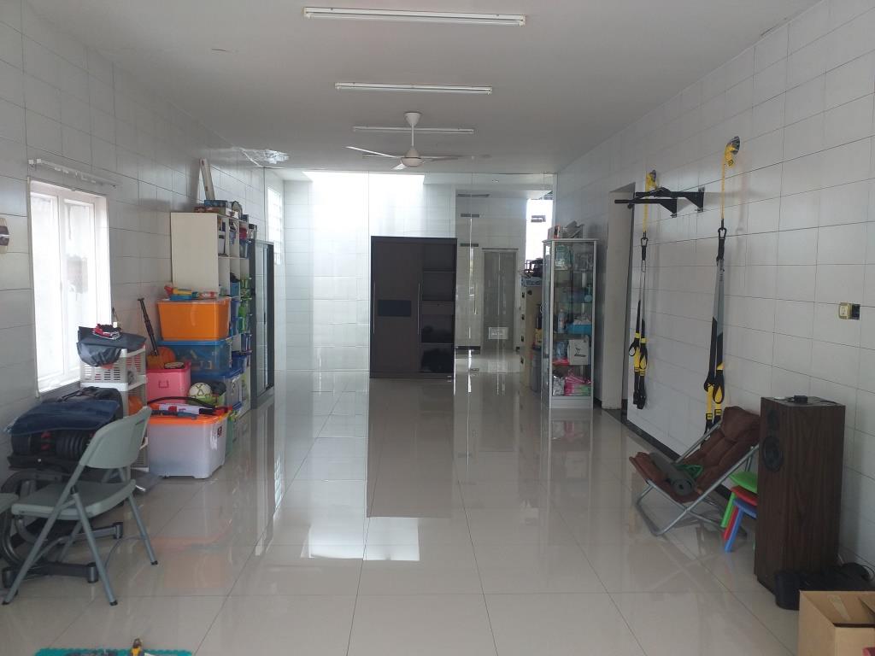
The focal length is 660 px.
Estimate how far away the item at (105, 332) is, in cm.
437.0
